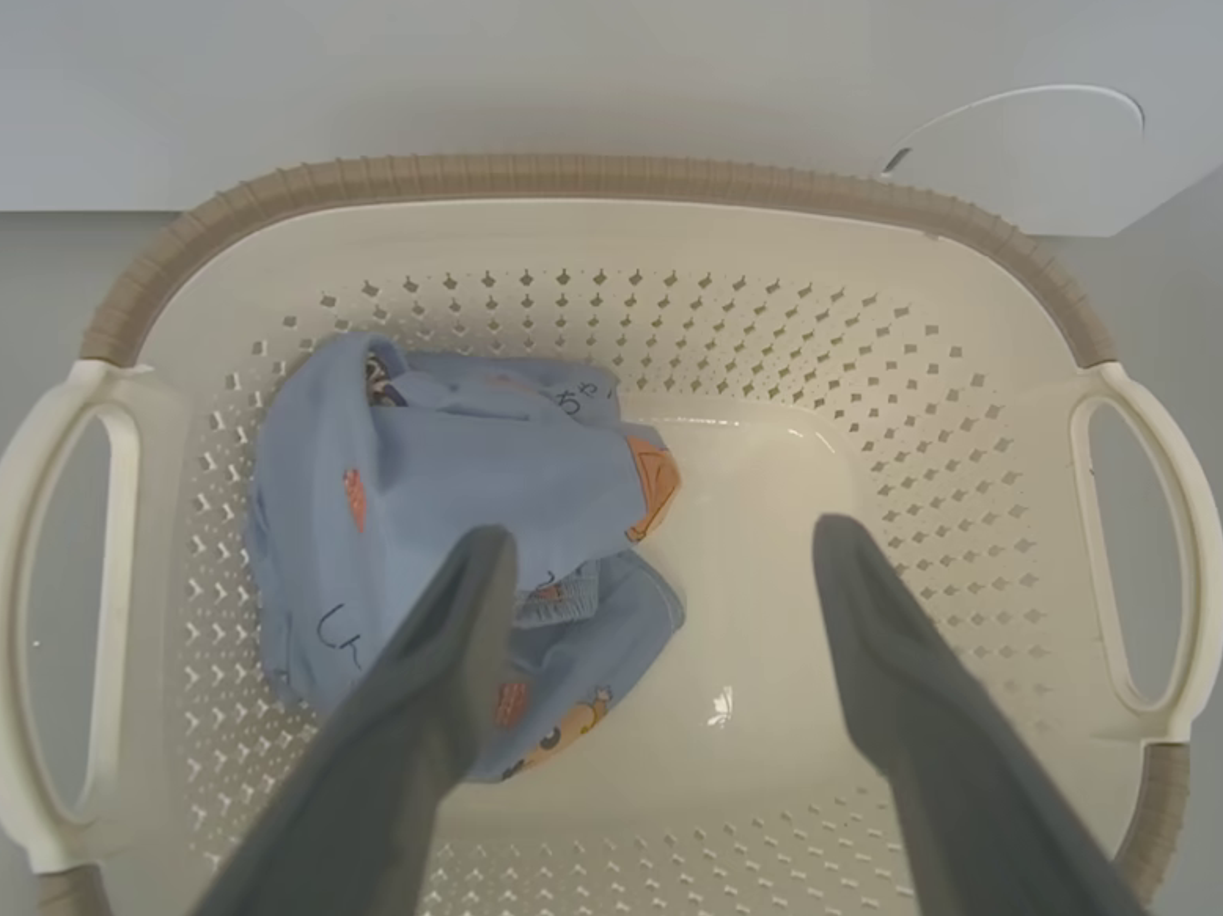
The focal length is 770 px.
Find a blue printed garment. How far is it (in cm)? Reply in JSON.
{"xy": [436, 483], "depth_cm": 22.5}
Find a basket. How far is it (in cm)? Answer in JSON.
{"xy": [624, 175], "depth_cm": 23.5}
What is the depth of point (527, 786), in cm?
31.7
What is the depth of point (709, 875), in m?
0.290
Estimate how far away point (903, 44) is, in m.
0.258
